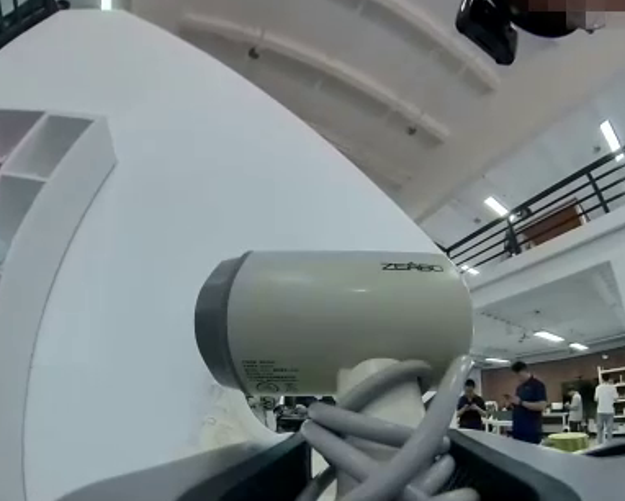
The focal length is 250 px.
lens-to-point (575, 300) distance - 7.2 feet
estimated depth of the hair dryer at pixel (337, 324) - 0.3 feet
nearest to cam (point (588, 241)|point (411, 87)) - Point (588, 241)
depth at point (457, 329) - 0.3 feet
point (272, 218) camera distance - 3.8 feet
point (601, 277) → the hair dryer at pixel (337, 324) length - 11.9 feet
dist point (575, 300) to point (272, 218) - 13.1 feet
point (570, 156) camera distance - 10.6 feet
